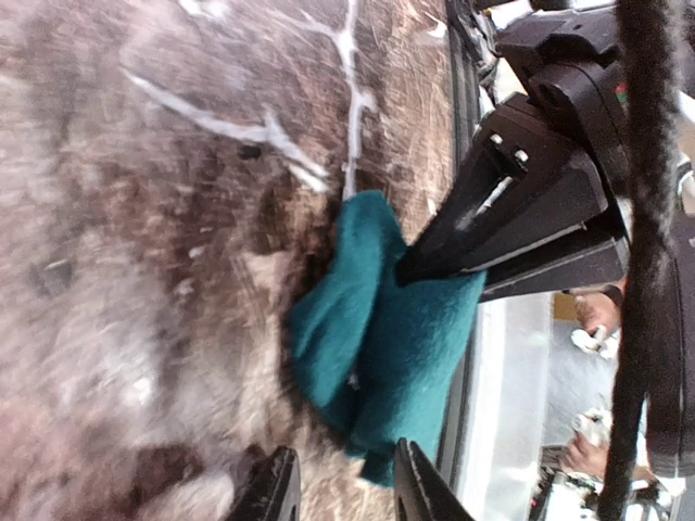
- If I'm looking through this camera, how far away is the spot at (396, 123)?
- Roughly 16.9 cm from the viewpoint.
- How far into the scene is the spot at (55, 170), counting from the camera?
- That's 5.7 cm.
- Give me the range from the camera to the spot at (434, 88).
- Roughly 22.1 cm.
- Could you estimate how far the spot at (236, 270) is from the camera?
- It's about 9.2 cm away.
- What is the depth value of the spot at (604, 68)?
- 6.7 cm from the camera.
